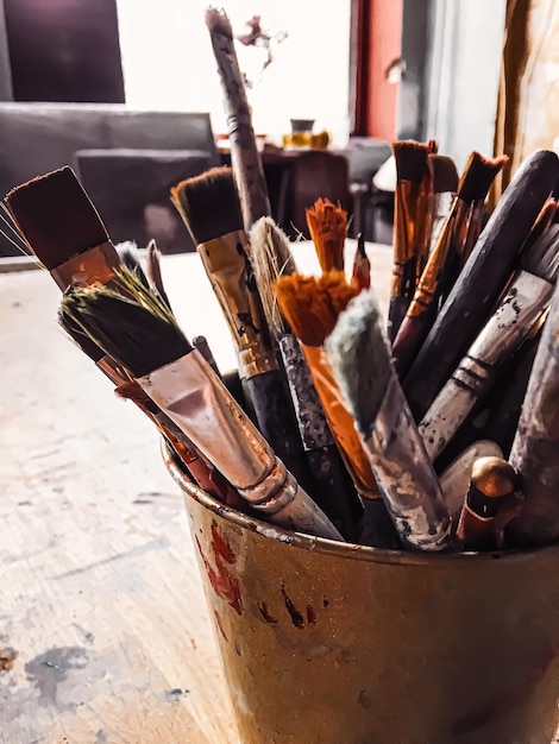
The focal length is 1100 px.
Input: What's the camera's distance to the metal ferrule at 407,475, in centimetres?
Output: 26.1 centimetres
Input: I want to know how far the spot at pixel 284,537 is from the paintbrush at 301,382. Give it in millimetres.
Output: 53 millimetres
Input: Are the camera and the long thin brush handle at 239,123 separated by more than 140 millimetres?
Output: yes
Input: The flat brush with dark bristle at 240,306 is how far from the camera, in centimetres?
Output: 34.2 centimetres
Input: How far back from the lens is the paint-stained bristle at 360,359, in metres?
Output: 0.236 metres
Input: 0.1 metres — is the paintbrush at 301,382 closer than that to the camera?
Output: no
